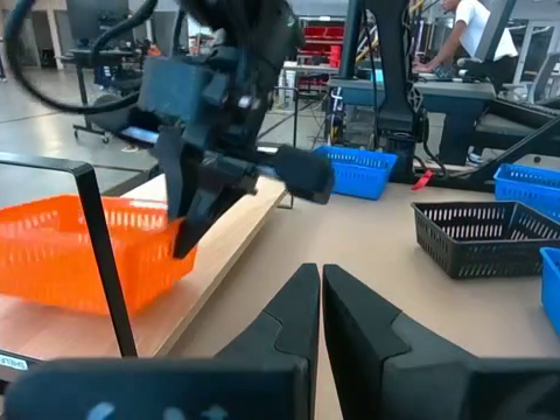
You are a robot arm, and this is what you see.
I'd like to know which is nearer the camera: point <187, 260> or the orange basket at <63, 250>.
orange basket at <63, 250>
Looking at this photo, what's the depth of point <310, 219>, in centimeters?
52.8
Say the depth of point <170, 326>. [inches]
10.5
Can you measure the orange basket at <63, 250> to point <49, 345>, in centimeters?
7.7
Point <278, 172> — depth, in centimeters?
25.5
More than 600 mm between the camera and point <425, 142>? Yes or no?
yes
